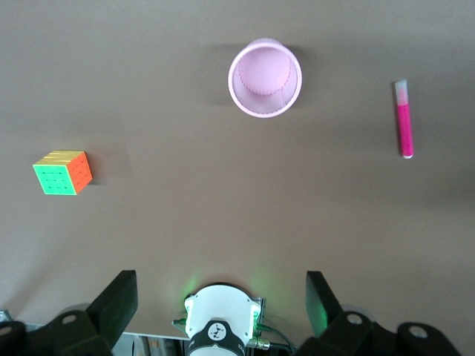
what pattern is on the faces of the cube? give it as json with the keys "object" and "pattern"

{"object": "cube", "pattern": "grid of small squares"}

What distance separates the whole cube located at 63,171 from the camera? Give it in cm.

48.5 cm

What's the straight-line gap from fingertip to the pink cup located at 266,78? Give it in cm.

35.5 cm

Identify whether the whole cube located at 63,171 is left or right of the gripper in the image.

Left

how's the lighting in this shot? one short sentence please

it's soft and a bit dim, with faint shadows around the objects.

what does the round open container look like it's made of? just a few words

smooth plastic, by the look of it

